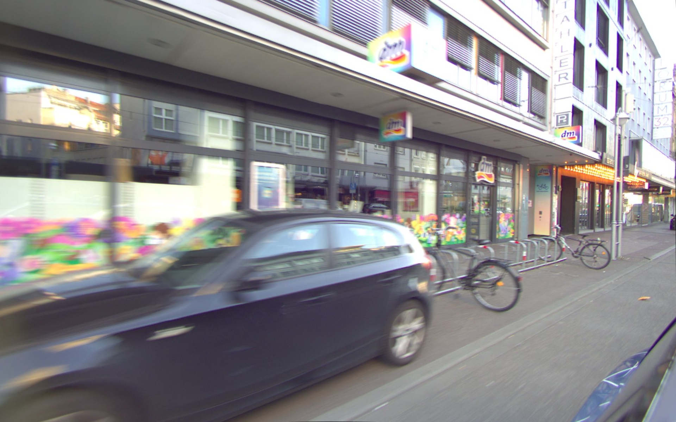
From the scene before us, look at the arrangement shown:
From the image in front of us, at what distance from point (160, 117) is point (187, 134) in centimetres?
78

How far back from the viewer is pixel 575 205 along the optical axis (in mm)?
19284

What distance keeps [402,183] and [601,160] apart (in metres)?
11.3

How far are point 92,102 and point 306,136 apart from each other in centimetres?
438

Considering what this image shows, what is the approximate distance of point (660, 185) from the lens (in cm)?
2916

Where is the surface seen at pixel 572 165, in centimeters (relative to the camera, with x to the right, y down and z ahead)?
(1199, -199, 1755)

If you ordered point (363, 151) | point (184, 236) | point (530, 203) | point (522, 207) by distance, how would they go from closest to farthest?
point (184, 236)
point (363, 151)
point (522, 207)
point (530, 203)

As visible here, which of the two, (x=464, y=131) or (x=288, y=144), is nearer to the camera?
(x=288, y=144)

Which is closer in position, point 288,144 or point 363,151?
point 288,144

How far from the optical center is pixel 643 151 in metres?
29.0

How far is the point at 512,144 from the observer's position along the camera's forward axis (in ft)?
40.3

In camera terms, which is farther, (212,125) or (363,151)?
(363,151)

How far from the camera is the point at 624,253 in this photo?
36.6 ft

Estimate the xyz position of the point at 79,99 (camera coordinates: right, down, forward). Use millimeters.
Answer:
(-4159, -1691, 5722)

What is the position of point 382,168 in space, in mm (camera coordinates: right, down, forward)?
(1229, -943, 8803)

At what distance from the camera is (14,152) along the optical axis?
40.5 feet

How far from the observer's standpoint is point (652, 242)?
15590 millimetres

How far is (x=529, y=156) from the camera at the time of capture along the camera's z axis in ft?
48.5

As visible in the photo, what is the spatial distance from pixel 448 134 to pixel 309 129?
4979 millimetres

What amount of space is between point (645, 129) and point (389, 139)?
34.8 m

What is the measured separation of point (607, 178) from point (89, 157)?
29.0 m

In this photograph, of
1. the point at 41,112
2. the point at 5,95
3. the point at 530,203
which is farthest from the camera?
the point at 530,203

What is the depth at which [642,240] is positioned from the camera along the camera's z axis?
16.3 metres
